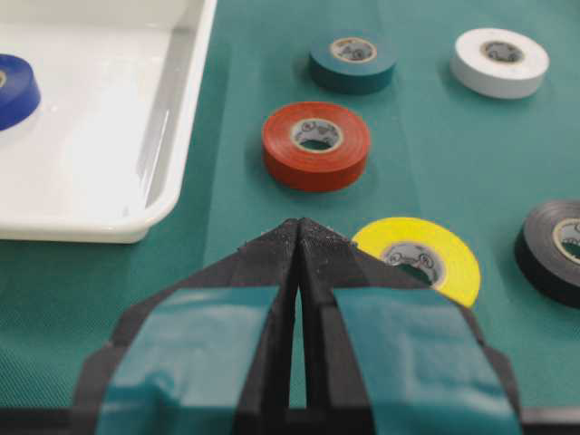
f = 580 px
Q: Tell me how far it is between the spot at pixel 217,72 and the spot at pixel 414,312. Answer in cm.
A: 42.1 centimetres.
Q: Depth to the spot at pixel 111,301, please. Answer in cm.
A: 31.2 centimetres.
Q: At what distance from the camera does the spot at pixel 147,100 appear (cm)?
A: 44.3 centimetres.
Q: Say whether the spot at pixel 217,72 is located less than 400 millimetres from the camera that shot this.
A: No.
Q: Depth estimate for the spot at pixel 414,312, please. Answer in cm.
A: 8.0 centimetres.
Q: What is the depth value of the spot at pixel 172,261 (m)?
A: 0.333 metres.
